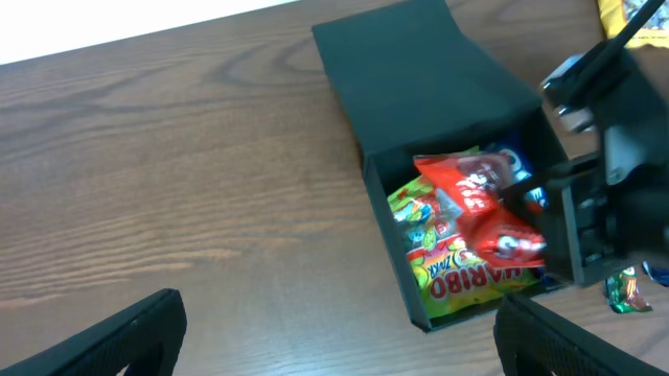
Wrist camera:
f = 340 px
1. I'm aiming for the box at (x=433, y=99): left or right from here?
right
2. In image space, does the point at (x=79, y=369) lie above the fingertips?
no
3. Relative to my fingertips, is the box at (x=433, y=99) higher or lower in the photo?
higher
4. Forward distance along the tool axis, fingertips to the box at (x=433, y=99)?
326 mm
